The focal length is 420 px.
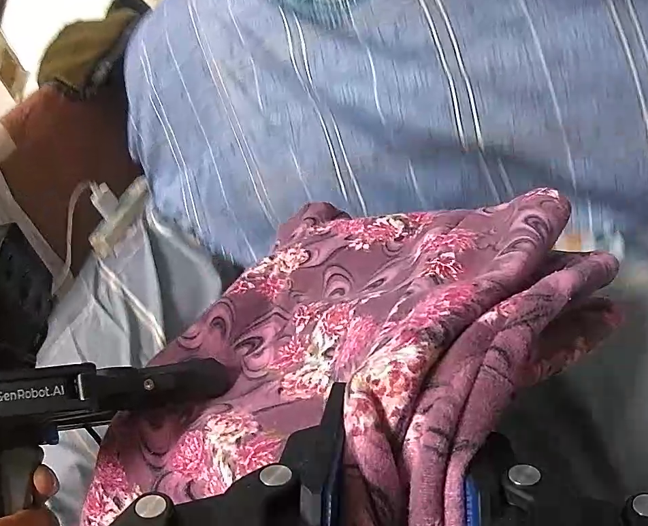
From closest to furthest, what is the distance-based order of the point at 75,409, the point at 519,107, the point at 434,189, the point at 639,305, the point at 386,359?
the point at 386,359
the point at 75,409
the point at 639,305
the point at 519,107
the point at 434,189

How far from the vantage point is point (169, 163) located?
588 mm

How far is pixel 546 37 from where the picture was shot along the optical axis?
0.246 m

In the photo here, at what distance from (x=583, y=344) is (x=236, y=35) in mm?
458

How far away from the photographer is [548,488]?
0.217ft

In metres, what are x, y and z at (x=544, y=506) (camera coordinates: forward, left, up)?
(0.060, -0.039, -0.045)

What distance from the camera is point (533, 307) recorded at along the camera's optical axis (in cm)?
10.8

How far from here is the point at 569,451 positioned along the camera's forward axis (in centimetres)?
17.2

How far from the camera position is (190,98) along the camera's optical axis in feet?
1.666

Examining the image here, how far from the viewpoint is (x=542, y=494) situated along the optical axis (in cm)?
6.4

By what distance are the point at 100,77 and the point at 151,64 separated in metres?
0.221

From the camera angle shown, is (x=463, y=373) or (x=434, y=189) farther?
(x=434, y=189)

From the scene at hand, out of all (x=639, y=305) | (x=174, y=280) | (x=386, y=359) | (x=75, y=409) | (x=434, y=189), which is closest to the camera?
(x=386, y=359)

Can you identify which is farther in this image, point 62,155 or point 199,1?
point 62,155

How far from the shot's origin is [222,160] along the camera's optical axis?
1.682 feet

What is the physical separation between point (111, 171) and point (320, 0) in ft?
1.727

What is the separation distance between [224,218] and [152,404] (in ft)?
1.305

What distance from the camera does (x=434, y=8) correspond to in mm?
290

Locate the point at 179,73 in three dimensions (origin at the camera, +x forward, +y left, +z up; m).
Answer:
(0.505, 0.203, 0.254)

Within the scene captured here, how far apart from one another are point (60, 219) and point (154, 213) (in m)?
0.191

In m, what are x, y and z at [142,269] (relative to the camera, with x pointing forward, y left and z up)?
(0.612, 0.283, -0.008)

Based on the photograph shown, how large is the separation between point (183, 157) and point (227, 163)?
99 mm
